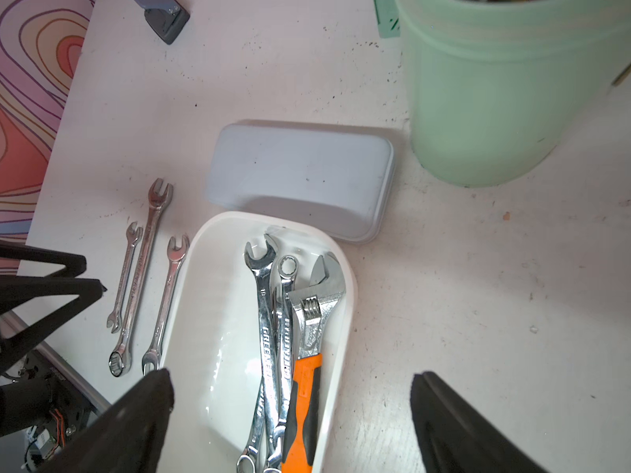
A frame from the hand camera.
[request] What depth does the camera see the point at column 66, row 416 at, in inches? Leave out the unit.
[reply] 14.3
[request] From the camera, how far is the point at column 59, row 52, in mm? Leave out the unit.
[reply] 553
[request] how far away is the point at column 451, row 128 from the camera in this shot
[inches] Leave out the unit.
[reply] 6.3
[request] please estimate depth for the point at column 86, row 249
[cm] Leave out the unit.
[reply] 42.7
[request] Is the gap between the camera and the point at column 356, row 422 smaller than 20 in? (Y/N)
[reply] Y
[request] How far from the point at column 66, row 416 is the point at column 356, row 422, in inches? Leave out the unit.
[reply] 16.9
